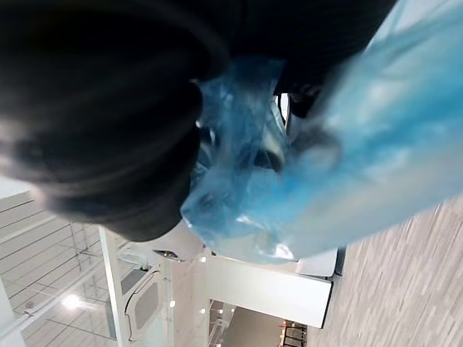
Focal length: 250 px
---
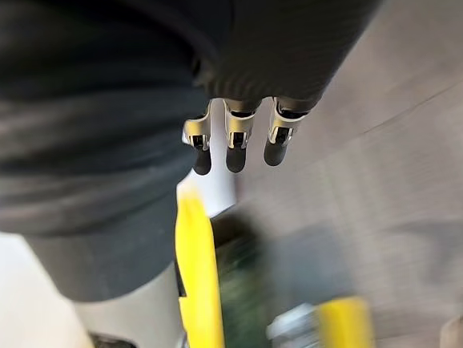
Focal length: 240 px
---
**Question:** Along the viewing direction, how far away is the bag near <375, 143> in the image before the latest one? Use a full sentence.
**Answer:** Relative to the camera, the bag near <375, 143> in the image before the latest one sits at a depth of 3.3 inches.

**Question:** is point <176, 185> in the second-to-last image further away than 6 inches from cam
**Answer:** no

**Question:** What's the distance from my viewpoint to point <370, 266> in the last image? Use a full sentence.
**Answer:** In camera coordinates, point <370, 266> in the last image has a depth of 20.8 inches.

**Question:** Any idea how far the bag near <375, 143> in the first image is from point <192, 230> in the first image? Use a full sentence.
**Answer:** The vector from the bag near <375, 143> in the first image to point <192, 230> in the first image has a length of 3.1 inches.

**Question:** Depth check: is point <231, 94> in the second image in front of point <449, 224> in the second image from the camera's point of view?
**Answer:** yes

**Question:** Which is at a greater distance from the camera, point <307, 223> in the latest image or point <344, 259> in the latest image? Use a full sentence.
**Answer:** Between point <307, 223> in the latest image and point <344, 259> in the latest image, the one lying at greater depth is point <307, 223> in the latest image.

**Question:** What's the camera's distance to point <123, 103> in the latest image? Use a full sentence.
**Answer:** Along the camera's viewing axis, point <123, 103> in the latest image is 1.9 inches out.

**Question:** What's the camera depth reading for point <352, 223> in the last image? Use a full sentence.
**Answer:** Point <352, 223> in the last image sits 22.9 inches from the camera.

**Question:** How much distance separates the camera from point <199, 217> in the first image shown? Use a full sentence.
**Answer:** The camera sees point <199, 217> in the first image shown at a depth of 3.9 inches.

